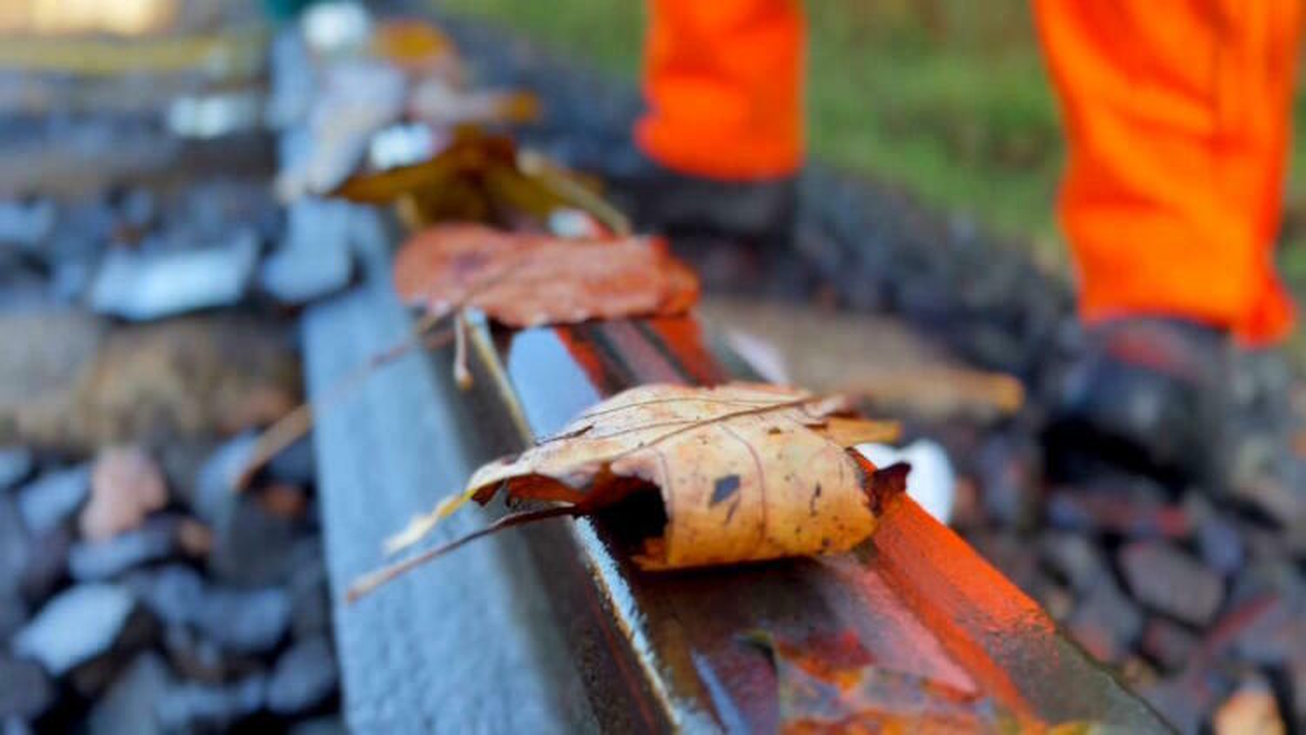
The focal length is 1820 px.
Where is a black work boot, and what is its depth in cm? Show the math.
Location: (1146, 403)
Edge pixels: (1049, 432), (1230, 377)
Apparent size = sqrt((1230 - 1049)^2 + (432 - 377)^2) = 189 px
True size: about 11.6 cm
Distance = focal length * true size / apparent size = 1820 * 11.6 / 189 = 111.7 cm
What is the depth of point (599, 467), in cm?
64.2
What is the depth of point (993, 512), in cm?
102.2
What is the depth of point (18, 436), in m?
1.017
